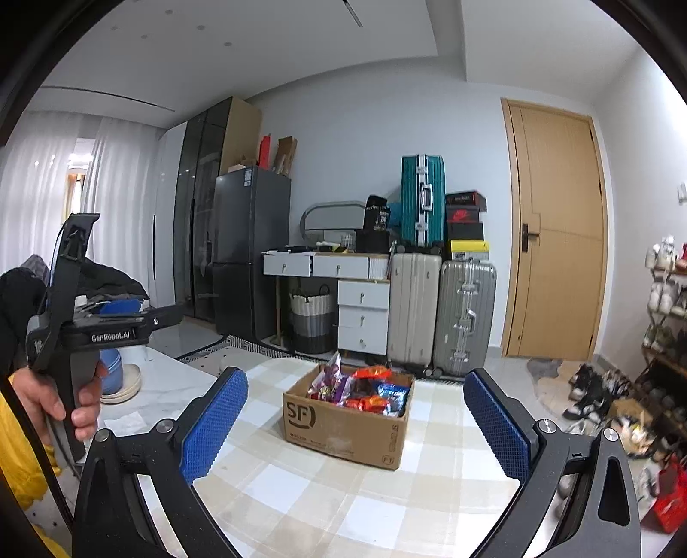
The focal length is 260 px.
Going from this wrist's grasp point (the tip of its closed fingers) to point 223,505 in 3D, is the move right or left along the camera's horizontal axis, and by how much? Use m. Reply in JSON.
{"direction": "left", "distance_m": 0.179}

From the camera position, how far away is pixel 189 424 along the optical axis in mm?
63

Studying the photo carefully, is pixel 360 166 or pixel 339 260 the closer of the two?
pixel 339 260

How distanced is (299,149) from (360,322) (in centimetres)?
179.1

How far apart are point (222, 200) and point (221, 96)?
4.856 ft

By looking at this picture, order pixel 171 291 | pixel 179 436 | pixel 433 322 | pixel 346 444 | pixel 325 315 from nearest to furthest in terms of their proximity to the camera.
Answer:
pixel 179 436 < pixel 346 444 < pixel 433 322 < pixel 325 315 < pixel 171 291

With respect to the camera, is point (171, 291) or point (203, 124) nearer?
point (203, 124)

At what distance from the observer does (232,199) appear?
199.0cm

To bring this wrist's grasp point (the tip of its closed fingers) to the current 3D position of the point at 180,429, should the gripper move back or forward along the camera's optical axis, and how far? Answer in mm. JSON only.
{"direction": "back", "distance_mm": 69}

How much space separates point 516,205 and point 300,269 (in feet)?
5.797

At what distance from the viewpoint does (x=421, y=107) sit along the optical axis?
72.40 inches

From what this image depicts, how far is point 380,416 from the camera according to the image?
35.2 centimetres

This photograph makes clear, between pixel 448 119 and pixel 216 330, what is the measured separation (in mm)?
2888

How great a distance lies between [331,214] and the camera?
85.83 inches

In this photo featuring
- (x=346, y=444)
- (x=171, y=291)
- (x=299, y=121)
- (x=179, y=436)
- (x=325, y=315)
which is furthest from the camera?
(x=171, y=291)

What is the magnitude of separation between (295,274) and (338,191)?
2.911 feet

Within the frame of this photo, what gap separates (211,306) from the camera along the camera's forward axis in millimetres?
2319

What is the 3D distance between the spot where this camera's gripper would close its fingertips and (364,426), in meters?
0.275

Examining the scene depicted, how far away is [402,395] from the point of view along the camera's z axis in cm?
41.5

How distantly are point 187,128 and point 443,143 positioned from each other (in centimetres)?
288.7

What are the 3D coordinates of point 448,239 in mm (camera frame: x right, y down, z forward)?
(609, -379, 1625)

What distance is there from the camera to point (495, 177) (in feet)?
5.783

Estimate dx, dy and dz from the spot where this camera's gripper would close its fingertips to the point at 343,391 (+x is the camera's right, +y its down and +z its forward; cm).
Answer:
(-2.0, 11.7, 28.6)

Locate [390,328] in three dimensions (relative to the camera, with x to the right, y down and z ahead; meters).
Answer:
(0.229, 0.197, 1.695)

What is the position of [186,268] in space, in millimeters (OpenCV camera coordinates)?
(-1795, -318, 2407)

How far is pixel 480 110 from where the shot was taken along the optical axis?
167.7 cm
